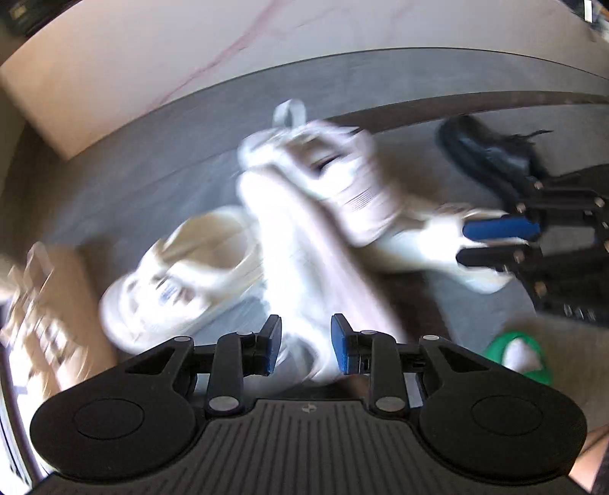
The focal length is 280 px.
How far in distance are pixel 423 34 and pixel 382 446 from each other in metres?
0.78

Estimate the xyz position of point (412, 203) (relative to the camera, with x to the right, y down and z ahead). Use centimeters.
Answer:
(12.4, -5.8, 31.6)

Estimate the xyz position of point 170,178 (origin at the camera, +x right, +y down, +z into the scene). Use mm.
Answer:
(-214, -116, 399)

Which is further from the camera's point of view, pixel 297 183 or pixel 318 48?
pixel 318 48

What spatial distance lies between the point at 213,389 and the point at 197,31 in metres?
0.54

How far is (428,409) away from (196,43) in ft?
1.88

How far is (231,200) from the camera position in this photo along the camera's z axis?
1.249 feet

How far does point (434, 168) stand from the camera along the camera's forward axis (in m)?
0.39

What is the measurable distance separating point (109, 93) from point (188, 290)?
0.43 metres

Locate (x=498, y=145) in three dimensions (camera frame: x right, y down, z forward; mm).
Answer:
(282, -158, 329)

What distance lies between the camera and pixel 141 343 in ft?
0.92

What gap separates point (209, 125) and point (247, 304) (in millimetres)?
316

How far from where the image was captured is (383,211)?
0.25 m

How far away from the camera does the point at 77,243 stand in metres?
0.37

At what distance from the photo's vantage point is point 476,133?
35.2 cm

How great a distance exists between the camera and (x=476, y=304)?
0.32m

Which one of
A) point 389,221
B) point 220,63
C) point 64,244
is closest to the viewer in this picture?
point 389,221

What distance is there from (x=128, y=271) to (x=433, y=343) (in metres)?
0.40

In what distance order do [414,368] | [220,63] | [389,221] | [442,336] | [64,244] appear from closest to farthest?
[414,368]
[389,221]
[442,336]
[64,244]
[220,63]

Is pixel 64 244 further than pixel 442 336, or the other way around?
pixel 64 244

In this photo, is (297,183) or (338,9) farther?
(338,9)

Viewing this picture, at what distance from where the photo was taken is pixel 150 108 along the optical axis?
1.508ft

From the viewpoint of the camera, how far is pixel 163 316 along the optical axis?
27.8cm
